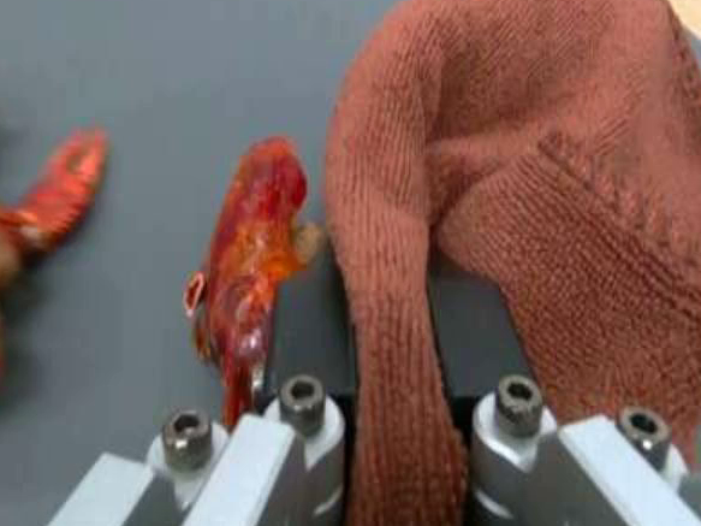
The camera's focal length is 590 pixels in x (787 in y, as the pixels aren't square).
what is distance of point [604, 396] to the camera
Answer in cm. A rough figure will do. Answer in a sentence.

The depth of point [604, 396] is 13 cm.

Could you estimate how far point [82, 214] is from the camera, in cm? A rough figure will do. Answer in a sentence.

From the viewpoint of this photo, point [82, 214] is 18 cm away.

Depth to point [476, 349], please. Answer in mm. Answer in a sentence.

Looking through the camera, point [476, 349] is about 104 mm away.

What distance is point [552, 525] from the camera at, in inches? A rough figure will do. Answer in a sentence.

Point [552, 525] has a depth from the camera of 3 in.

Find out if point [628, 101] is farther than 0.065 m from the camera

Yes

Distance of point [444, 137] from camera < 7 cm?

No

